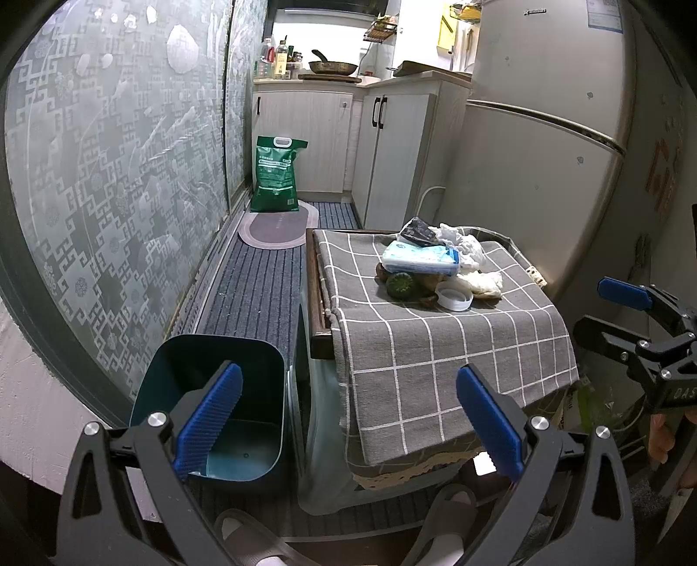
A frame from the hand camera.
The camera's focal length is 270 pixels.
In the comparison between the dark teal open plastic bin at pixel (250, 442) and the point at (353, 285), the closer to the camera is the point at (353, 285).
Of the point at (263, 155) and the point at (323, 458), the one farther from the camera is the point at (263, 155).
Looking at the point at (262, 123) and the point at (281, 508), what sits nearer the lens is the point at (281, 508).
Looking through the camera, the point at (480, 163) is about 0.450 m away.
